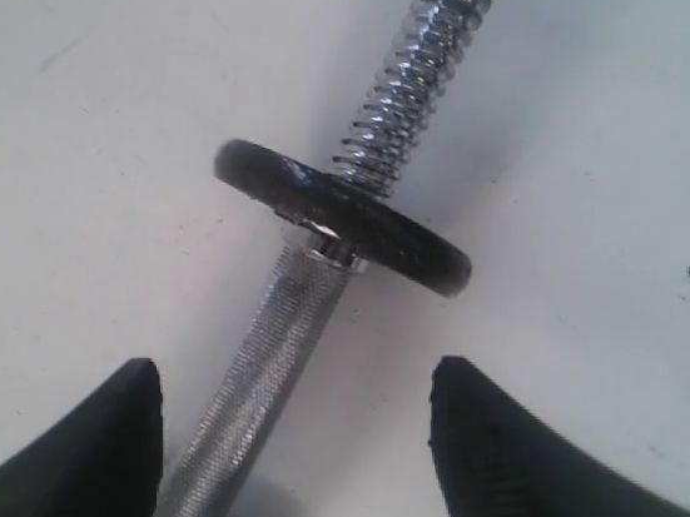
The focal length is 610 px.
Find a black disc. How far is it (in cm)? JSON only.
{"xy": [390, 233], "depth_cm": 16.1}
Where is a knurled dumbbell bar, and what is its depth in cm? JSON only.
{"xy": [246, 403], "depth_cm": 19.2}
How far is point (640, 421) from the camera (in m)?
0.213
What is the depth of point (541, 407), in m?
0.221
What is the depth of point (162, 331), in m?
0.260
